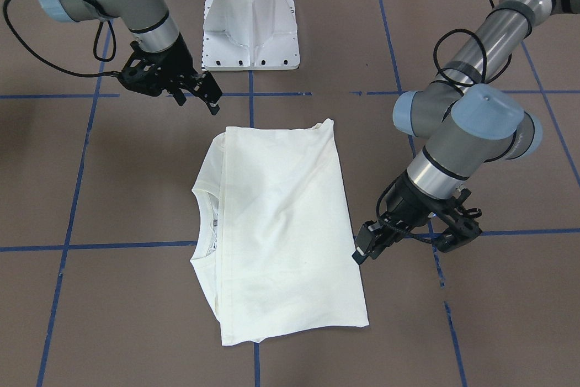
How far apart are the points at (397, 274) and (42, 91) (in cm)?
97.3
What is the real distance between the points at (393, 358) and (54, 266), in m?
0.71
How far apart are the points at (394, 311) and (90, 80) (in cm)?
92.7
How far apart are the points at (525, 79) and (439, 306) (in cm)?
71.2
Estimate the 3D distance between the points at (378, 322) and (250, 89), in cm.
64.6
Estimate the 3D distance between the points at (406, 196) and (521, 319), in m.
0.47
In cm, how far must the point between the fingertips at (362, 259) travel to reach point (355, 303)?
14.7
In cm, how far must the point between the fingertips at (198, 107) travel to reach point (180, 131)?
15.5
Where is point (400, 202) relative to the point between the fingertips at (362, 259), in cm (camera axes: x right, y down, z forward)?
3.1, -10.3, -11.5
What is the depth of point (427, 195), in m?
0.54
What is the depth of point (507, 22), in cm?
67.3
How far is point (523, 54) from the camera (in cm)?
111.7
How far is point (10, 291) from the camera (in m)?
0.77
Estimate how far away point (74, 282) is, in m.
0.78
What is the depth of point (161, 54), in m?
0.65
